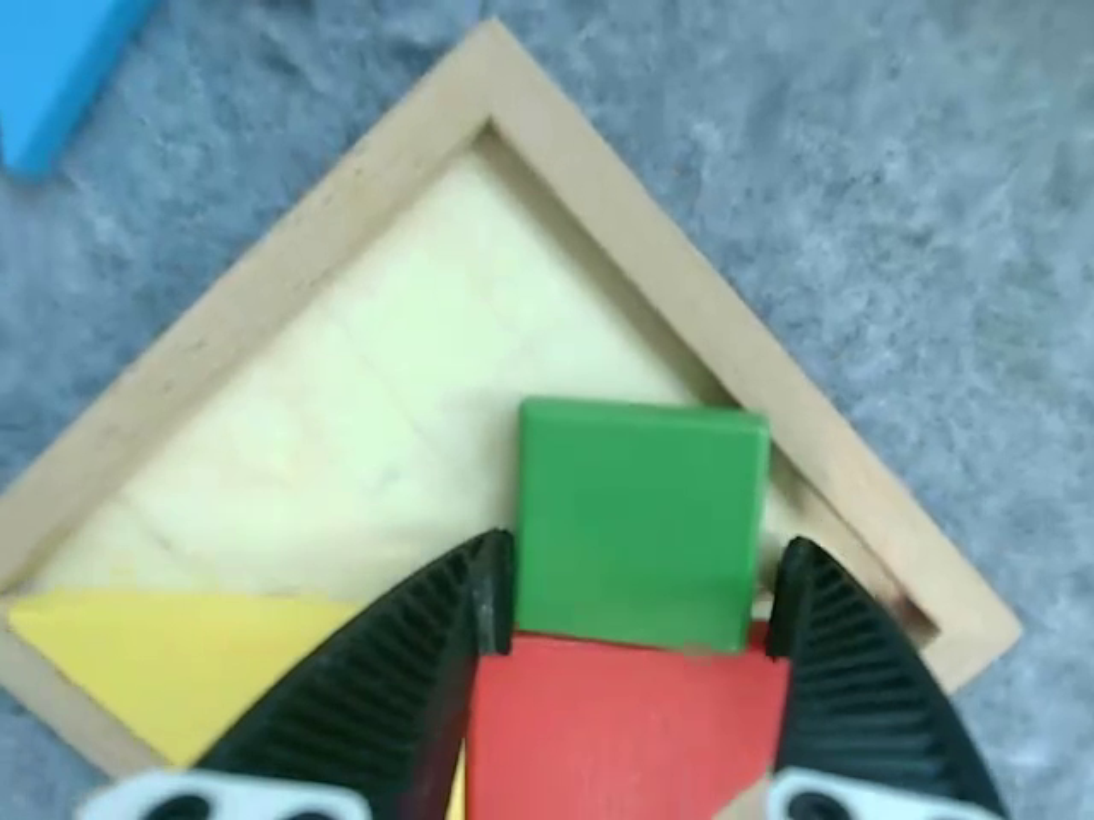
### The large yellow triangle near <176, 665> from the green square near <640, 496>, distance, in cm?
Around 7.5 centimeters, point to point.

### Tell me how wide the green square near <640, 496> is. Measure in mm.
Close to 33 millimeters.

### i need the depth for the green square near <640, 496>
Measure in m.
Approximately 0.107 meters.

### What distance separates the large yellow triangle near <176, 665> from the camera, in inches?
It's about 4.6 inches away.

